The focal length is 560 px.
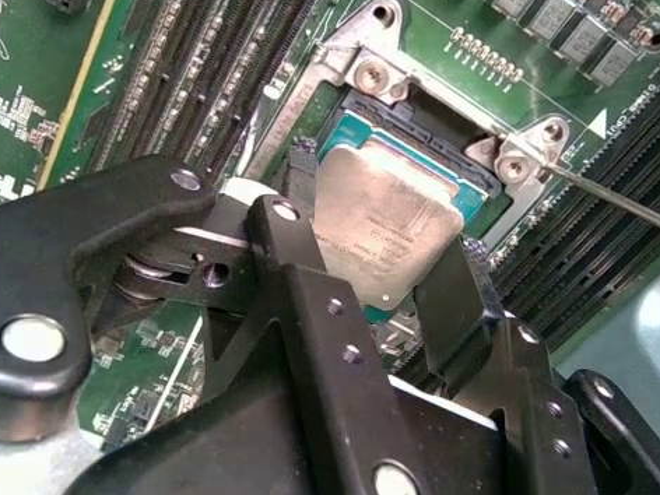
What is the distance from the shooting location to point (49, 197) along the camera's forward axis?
80mm

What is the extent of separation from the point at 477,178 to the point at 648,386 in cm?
8.1

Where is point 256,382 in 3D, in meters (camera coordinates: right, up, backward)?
(-0.010, -0.018, -0.074)

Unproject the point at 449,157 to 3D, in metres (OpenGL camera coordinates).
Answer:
(0.033, 0.025, -0.152)

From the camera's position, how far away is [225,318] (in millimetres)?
111

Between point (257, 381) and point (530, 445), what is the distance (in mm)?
41

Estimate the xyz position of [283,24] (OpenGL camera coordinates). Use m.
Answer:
(-0.011, 0.055, -0.137)

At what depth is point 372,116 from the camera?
5.77 inches

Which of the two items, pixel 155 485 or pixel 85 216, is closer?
pixel 155 485

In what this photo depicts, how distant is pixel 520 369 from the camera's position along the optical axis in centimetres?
10.2

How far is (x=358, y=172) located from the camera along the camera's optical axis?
0.139 meters

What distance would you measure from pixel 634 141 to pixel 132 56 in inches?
5.20

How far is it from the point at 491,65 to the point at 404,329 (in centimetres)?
8.7

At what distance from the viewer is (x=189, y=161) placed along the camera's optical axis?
0.511 feet

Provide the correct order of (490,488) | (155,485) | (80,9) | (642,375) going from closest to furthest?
(155,485)
(490,488)
(80,9)
(642,375)

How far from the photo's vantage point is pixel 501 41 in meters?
0.139

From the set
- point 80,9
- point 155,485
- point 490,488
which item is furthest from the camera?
point 80,9

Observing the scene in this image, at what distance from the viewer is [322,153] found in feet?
0.462

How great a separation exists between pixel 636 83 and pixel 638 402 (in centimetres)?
9.1

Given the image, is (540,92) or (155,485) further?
(540,92)

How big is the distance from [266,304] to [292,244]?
0.014 m

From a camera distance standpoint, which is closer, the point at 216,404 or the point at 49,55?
the point at 216,404

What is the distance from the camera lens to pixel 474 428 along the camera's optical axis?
8.7 centimetres
